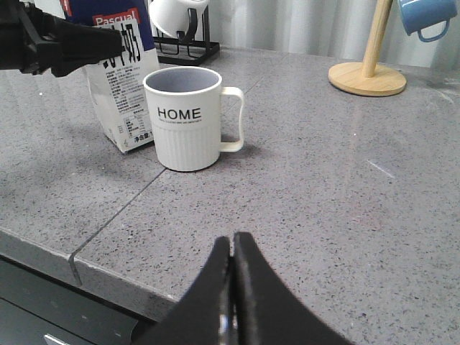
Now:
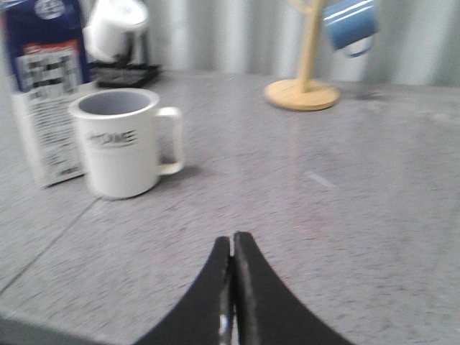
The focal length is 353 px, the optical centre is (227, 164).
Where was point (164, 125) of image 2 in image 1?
[226, 104]
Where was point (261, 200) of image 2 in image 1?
[323, 186]
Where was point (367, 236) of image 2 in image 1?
[434, 232]
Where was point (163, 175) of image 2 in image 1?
[225, 152]
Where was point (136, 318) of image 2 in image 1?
hidden
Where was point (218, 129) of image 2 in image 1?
[279, 110]
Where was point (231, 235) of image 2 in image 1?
[291, 217]
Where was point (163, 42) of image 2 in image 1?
[225, 17]
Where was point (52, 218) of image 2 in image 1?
[123, 183]
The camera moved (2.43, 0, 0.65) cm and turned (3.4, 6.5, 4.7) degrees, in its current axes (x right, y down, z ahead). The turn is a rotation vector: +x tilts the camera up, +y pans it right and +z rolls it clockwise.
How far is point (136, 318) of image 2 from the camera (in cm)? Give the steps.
Match in image 1: hidden, so can't triangulate
Depth by eye ≈ 25.9 cm
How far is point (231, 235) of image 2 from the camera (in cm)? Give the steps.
Match in image 1: (291, 217)
Lens distortion: small
Corrected for the turn = (291, 217) rotated by (-3.4, -6.5, -4.7) degrees = (256, 234)
Shift in x = 256 - 231 = 25 px
Pixels from centre = 256 - 227 = 29 px
Depth = (focal length · move right - pixels from centre · move ahead) / shift = (353 · 2.43 - 29 · 0.65) / 25 = (857.79 - 18.85) / 25 = 838.94 / 25 = 33.6 cm
